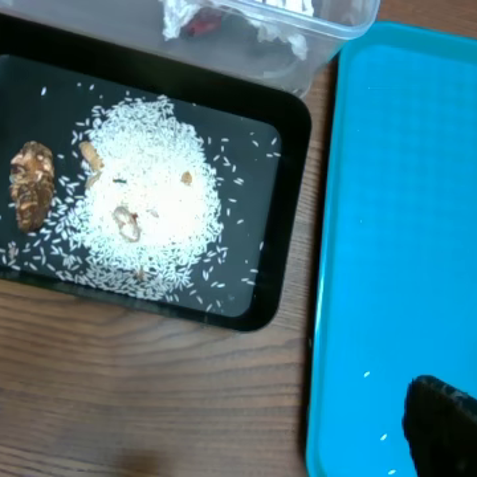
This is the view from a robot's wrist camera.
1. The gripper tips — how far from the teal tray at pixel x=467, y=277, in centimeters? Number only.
35.8
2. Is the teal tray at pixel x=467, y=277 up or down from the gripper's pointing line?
down
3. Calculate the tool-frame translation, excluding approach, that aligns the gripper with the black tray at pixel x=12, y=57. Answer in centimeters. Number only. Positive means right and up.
-15.2, 5.3
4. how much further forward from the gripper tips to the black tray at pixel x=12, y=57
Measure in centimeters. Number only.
30.1
